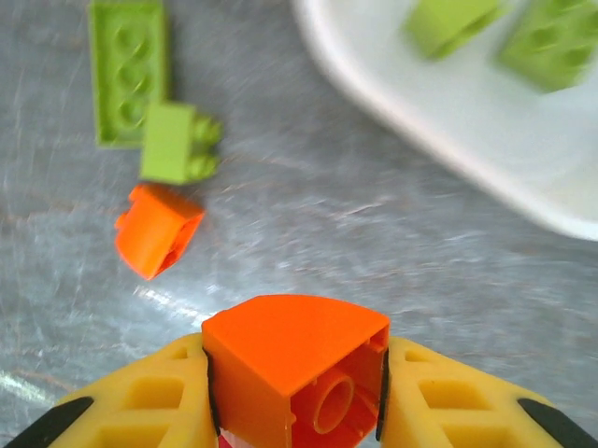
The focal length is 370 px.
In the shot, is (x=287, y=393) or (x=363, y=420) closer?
(x=287, y=393)

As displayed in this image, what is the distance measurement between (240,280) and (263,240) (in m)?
0.025

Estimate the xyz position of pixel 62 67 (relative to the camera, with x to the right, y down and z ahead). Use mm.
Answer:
(-118, -75, 178)

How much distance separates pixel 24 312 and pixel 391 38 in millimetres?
239

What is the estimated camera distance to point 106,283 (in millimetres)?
195

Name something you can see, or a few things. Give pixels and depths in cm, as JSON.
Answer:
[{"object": "rounded orange brick", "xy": [290, 355], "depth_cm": 7.0}, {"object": "counter", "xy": [374, 252], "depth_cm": 18.6}]

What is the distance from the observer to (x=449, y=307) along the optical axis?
19.0 centimetres

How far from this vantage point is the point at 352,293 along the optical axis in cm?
19.0

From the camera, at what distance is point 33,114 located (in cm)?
18.2

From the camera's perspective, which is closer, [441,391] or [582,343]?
[441,391]

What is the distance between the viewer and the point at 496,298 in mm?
188

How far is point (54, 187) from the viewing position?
0.188m

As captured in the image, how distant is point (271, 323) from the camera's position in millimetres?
79

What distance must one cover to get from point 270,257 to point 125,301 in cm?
8.3

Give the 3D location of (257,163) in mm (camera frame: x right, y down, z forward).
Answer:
(-23, -28, 182)

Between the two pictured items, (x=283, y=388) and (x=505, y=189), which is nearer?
(x=283, y=388)

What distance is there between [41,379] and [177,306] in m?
0.094

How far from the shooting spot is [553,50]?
14.7cm
